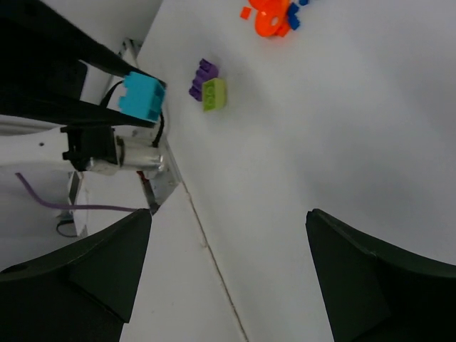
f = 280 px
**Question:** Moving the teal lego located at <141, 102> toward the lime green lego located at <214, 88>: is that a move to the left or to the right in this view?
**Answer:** right

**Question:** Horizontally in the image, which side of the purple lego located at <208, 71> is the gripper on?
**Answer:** right

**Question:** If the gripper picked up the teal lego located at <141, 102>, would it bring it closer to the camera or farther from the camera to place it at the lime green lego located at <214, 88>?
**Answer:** farther

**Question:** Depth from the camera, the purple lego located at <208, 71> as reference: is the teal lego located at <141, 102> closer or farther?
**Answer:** closer

